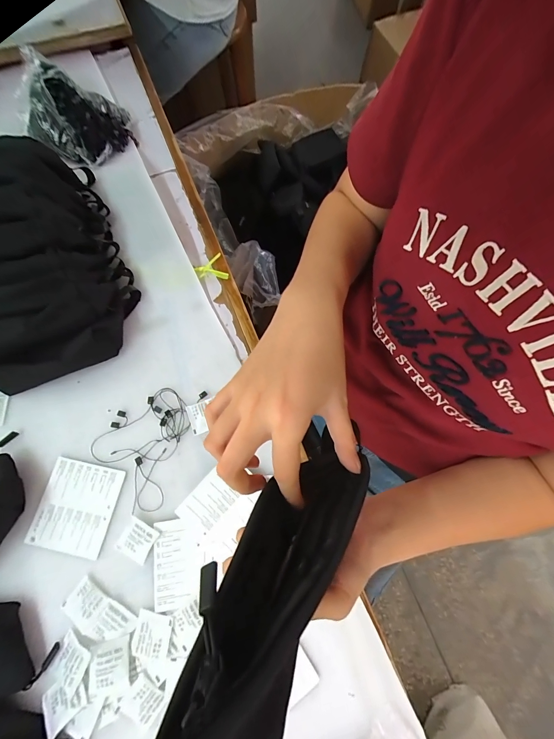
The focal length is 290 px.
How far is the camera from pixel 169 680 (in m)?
0.309

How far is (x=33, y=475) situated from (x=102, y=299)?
24.2 cm

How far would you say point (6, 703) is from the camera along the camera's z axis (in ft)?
0.967

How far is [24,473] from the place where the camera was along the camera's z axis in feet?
1.229

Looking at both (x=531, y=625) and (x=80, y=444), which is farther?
(x=531, y=625)

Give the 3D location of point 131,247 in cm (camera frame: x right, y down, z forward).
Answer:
(-22.2, -18.7, 44.9)

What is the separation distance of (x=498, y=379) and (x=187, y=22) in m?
0.994

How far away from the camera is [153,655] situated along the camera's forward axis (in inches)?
12.23

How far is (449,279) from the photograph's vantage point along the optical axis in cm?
20.4

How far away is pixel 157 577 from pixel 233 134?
3.094 feet

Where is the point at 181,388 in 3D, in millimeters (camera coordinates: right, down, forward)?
(-130, 26, 400)

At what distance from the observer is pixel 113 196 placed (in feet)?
1.510

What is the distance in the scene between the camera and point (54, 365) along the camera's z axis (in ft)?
1.223

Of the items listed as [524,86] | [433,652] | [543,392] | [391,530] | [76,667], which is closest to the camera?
[524,86]

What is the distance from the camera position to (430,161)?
0.638 ft

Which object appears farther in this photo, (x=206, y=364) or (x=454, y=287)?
(x=206, y=364)

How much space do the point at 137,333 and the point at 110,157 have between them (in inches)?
12.64

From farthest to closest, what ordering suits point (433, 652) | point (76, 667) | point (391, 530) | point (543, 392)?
point (433, 652)
point (76, 667)
point (391, 530)
point (543, 392)

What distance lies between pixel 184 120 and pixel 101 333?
1017 millimetres

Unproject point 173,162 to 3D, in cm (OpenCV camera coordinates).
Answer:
(-18.1, -36.2, 51.3)

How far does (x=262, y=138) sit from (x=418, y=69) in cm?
80.8

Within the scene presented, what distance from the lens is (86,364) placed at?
0.391 metres

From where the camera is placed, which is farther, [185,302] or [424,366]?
[185,302]
